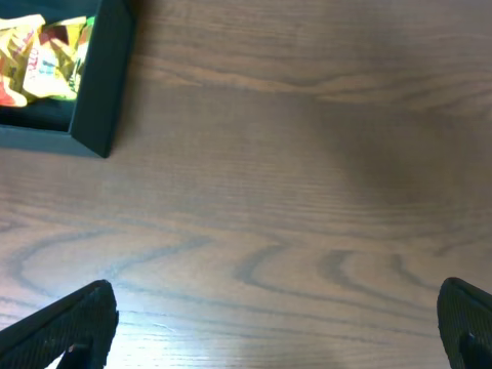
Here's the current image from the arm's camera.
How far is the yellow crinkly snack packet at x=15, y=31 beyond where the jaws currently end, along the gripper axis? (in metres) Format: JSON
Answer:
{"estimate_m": 0.308}
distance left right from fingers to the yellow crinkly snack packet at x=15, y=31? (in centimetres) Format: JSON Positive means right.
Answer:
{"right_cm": -27.2}
